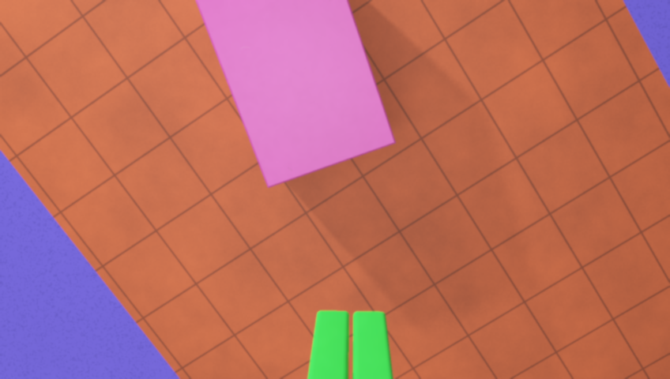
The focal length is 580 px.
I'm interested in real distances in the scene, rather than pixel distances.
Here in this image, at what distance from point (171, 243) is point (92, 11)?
5.87 inches

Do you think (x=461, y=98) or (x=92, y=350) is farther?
(x=92, y=350)

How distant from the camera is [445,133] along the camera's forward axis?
1.178 ft

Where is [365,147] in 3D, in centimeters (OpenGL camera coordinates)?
(1.6, 2.3, -30.9)

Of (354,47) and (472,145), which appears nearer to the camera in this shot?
(354,47)

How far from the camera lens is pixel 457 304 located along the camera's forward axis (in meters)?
0.382

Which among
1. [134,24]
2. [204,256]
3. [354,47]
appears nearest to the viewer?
[354,47]

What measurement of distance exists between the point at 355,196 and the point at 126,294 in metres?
0.163

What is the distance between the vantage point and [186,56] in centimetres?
34.9

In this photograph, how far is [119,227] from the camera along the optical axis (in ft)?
1.213

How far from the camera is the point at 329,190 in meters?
0.366

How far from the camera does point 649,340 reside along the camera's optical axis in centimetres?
38.8

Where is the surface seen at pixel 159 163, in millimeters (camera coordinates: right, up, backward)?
(-110, 17, -362)

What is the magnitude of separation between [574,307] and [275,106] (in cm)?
23.9

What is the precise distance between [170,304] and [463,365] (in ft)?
0.658

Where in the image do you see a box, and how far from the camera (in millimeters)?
(298, 82), 302 millimeters

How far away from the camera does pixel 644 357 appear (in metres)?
0.390

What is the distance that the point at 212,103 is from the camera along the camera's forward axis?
354 mm
